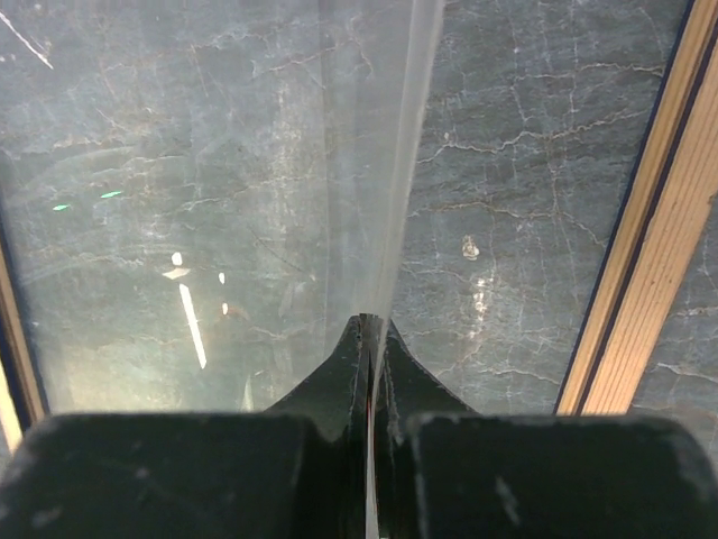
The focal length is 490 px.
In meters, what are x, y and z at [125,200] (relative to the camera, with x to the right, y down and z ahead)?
(-0.112, -0.033, 0.237)

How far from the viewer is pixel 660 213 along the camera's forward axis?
5.92 inches

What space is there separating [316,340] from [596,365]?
12.4cm

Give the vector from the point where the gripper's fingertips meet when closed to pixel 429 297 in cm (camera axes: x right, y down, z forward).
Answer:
(2.6, -0.6, 5.7)

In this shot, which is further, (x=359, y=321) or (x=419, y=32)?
(x=419, y=32)

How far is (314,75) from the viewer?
185 millimetres

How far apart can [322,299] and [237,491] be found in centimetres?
19.3

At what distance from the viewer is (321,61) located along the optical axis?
182 millimetres

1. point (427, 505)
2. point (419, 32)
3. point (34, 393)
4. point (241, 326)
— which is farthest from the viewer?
point (34, 393)

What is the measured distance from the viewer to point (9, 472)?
0.03m

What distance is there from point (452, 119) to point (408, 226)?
0.04 meters

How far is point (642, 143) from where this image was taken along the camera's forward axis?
15.9 centimetres

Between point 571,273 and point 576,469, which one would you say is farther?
point 571,273

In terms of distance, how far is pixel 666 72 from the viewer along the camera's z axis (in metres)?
0.15

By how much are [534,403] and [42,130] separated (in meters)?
0.26

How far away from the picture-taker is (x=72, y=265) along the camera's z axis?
26.6cm

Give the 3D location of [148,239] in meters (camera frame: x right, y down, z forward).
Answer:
(-0.103, -0.015, 0.242)

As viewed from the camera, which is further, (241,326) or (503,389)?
(241,326)

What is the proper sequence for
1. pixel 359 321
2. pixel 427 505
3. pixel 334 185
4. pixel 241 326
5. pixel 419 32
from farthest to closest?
pixel 241 326
pixel 334 185
pixel 419 32
pixel 359 321
pixel 427 505

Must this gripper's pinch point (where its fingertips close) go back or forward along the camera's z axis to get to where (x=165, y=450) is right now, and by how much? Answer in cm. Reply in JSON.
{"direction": "back", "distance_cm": 11.7}

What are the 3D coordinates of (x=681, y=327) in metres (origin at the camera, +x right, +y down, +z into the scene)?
(0.122, 0.022, 0.178)

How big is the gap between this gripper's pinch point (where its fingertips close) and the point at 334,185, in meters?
0.07

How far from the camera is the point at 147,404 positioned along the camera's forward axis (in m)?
0.29

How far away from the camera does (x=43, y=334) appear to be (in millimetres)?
297

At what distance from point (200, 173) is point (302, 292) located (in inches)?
2.74

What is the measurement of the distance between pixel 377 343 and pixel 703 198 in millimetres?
114

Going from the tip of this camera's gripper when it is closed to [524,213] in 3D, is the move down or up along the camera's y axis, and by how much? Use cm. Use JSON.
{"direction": "up", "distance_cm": 3.8}
